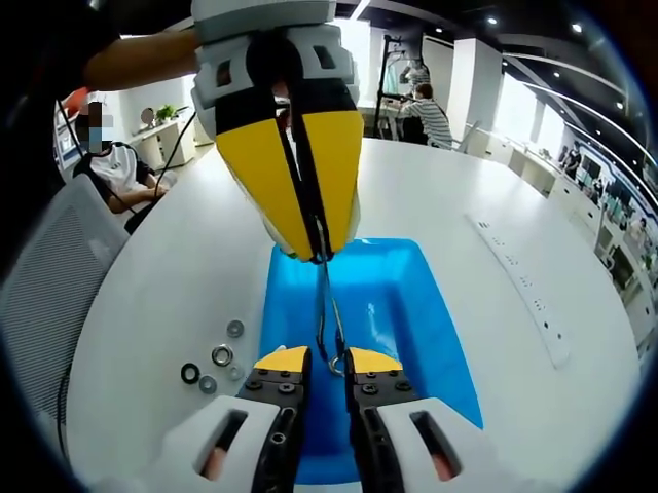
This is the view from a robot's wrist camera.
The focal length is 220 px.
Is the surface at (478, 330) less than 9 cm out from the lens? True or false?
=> False
